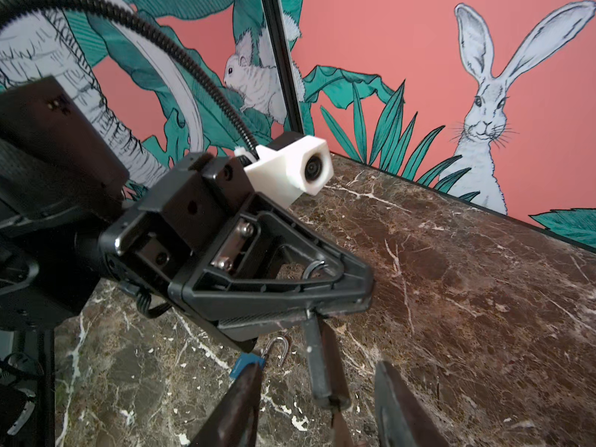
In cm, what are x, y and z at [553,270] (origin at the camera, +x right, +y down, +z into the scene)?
(37.7, 6.5, 34.0)

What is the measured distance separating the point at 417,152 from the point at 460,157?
0.091m

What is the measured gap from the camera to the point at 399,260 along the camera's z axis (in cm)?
41.5

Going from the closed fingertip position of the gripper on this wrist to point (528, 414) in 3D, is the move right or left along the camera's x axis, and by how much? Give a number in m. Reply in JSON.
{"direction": "right", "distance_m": 0.239}

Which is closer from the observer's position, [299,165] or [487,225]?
[299,165]

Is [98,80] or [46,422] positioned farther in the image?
[98,80]

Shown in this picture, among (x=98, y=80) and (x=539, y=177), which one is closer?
(x=539, y=177)

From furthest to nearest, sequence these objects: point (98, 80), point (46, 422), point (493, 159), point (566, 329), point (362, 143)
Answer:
point (362, 143), point (98, 80), point (493, 159), point (46, 422), point (566, 329)

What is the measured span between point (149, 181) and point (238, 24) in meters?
0.421

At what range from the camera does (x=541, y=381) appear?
257mm

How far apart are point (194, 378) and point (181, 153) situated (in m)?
0.508

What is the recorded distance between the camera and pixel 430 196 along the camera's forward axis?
0.509 meters

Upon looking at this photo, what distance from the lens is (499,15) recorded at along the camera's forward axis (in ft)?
1.148

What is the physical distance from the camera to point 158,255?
11.8 cm

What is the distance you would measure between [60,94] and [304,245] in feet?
0.492

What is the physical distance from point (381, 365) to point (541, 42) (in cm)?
47.7

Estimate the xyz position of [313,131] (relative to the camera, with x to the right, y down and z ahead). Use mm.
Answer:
(53, -269, 795)

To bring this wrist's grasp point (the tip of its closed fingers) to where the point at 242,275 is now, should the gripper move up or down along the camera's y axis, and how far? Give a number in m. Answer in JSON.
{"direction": "up", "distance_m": 0.030}

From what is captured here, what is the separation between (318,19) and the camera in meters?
0.595

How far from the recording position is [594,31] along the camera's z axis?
0.289 meters

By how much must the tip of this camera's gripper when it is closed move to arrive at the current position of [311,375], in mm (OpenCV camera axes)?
(0, 1, 1)

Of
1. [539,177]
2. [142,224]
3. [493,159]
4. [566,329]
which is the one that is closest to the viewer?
[142,224]

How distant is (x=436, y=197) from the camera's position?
0.504 meters

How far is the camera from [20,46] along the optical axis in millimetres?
457

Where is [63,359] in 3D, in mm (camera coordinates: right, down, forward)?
(-380, 208, 428)

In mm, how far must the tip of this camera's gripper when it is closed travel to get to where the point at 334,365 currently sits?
11

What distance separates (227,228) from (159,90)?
1.982ft
